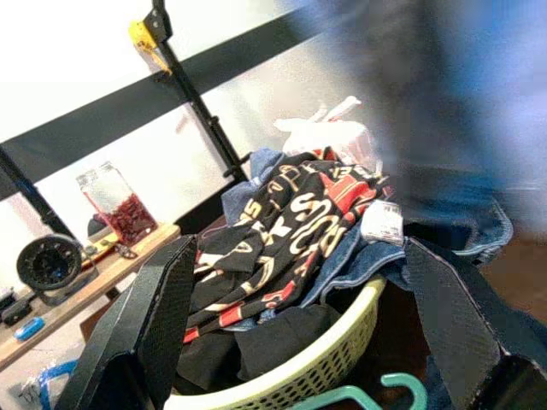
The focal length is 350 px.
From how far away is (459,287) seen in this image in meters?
0.080

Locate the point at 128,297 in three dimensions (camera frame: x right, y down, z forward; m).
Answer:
(-0.032, 0.021, 0.077)

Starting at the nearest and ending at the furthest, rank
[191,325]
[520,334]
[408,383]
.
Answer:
[520,334] < [408,383] < [191,325]

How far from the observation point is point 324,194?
355 millimetres

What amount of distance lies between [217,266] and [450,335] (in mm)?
296

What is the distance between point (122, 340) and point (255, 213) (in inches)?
12.77

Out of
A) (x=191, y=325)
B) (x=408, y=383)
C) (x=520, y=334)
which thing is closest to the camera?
(x=520, y=334)

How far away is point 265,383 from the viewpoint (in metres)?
0.233

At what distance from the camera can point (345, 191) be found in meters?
0.339

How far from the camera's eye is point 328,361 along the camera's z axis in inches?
9.94

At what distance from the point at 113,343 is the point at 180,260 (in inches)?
1.16

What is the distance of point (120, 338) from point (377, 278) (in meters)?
0.235

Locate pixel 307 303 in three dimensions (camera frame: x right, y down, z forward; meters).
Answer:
(0.029, 0.087, 0.297)

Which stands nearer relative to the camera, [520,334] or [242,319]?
[520,334]

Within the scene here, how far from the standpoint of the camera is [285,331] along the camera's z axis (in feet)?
0.873

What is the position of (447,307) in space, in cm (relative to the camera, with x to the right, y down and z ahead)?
(4.2, 2.6, 8.4)

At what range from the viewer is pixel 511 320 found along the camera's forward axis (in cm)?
7.1

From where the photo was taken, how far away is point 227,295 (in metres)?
0.337

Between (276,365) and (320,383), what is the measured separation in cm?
3.8

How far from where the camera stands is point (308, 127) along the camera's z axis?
0.673 meters

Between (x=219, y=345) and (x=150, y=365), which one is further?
(x=219, y=345)

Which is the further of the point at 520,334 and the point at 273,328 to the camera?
the point at 273,328

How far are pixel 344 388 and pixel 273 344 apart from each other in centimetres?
5.9
